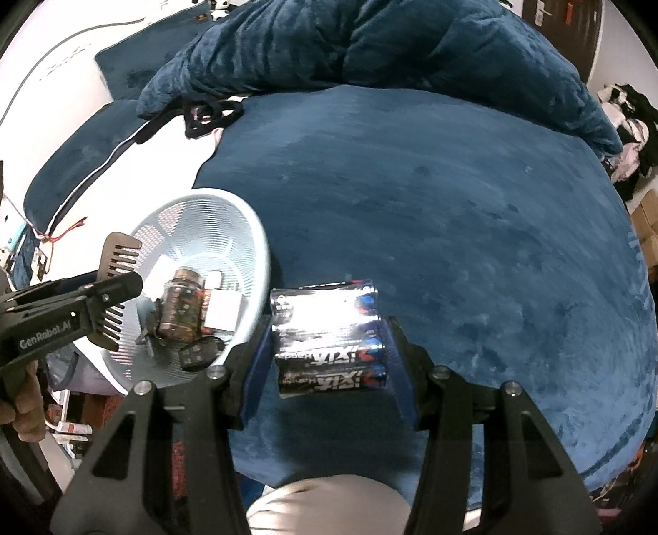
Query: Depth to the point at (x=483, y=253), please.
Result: Approx. 28.7 centimetres.
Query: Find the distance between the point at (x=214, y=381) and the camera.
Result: Approx. 7.2 centimetres.
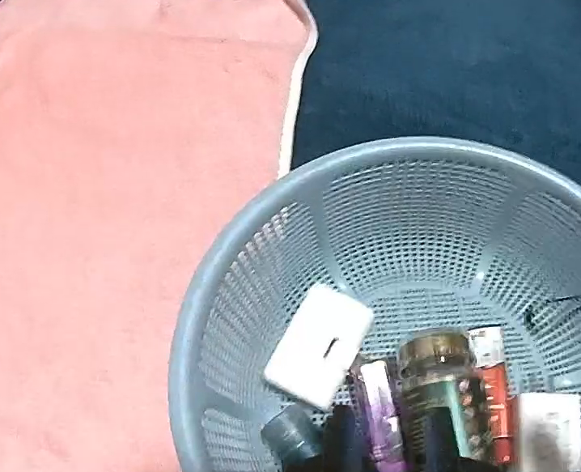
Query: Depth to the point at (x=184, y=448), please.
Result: Approx. 18.7 centimetres.
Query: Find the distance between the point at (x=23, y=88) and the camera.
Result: Approx. 41.6 centimetres.
